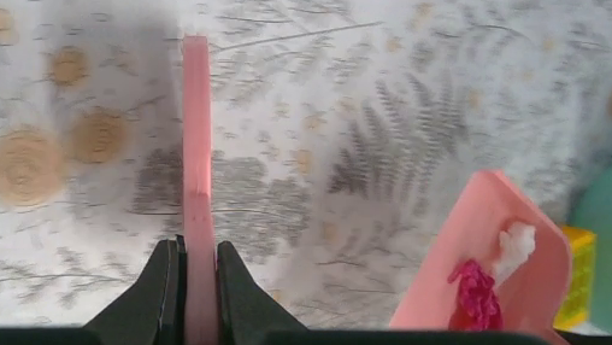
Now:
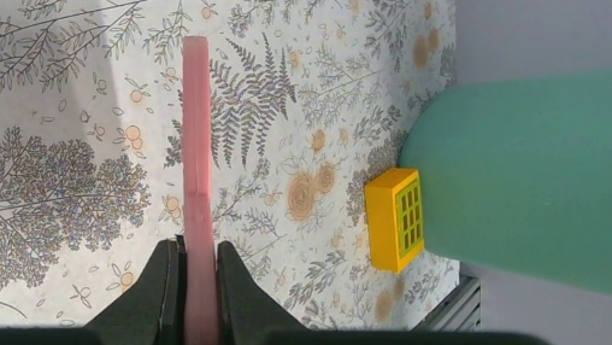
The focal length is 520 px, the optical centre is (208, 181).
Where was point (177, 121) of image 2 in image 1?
[346, 150]
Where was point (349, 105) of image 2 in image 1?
[524, 152]
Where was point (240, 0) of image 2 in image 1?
[427, 35]
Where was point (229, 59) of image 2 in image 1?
[407, 94]
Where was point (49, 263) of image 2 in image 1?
hidden
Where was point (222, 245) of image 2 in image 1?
on the gripper
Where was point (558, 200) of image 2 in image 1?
out of view
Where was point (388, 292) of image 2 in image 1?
out of view
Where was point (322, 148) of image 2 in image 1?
hidden
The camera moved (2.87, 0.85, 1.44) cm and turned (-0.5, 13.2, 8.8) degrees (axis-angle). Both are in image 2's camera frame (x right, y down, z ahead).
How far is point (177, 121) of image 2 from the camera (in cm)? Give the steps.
Same point in image 1: (346, 150)
Lens distortion: small
With the camera's turn undone = (346, 150) rotated by (0.5, -13.2, -8.8) degrees = (217, 135)
Shift in x = 217 - 177 = 40 px
Pixels from centre = 217 - 208 = 9 px
Depth = (focal length × move right - pixels from centre × move ahead) / shift = (520 × 2.87 - 9 × 1.44) / 40 = (1492.4 - 12.96) / 40 = 1479.44 / 40 = 37.0 cm
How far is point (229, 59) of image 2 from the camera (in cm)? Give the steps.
Same point in image 1: (407, 94)
Lens distortion: small
With the camera's turn undone = (407, 94) rotated by (0.5, -13.2, -8.8) degrees = (265, 75)
Shift in x = 265 - 229 = 36 px
Pixels from centre = 265 - 208 = 57 px
Depth = (focal length × move right - pixels from centre × move ahead) / shift = (520 × 2.87 - 57 × 1.44) / 36 = (1492.4 - 82.08) / 36 = 1410.32 / 36 = 39.2 cm
